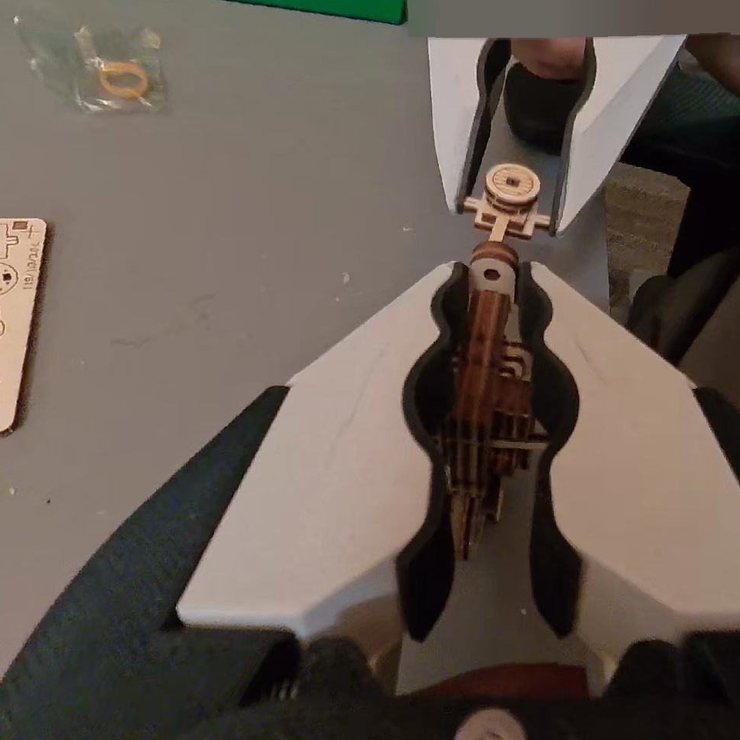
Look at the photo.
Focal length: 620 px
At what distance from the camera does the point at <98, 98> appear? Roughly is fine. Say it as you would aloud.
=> Twelve inches.
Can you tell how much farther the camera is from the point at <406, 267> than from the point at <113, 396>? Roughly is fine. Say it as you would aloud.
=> Two inches.
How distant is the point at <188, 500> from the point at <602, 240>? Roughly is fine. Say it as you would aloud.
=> Ten inches.
